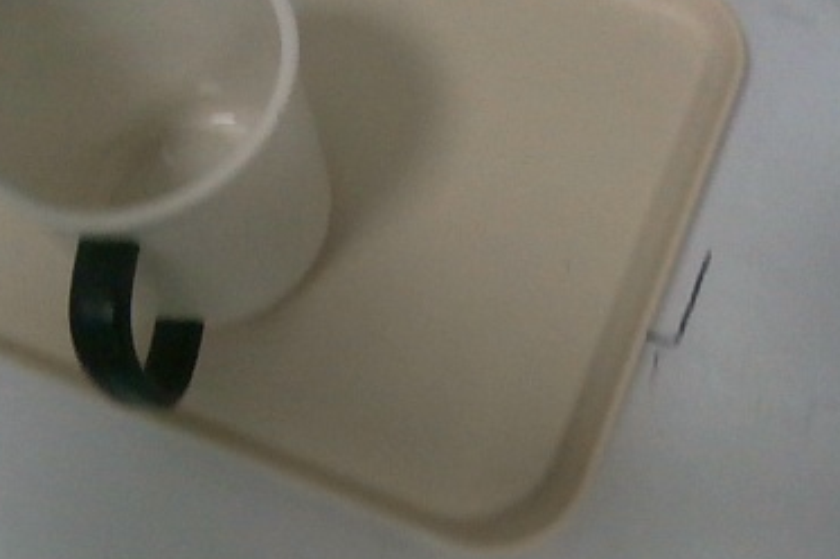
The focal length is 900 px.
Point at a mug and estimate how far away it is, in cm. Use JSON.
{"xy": [120, 89], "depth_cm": 30.1}
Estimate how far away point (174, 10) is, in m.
0.279
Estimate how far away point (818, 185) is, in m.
0.307
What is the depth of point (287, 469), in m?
0.291
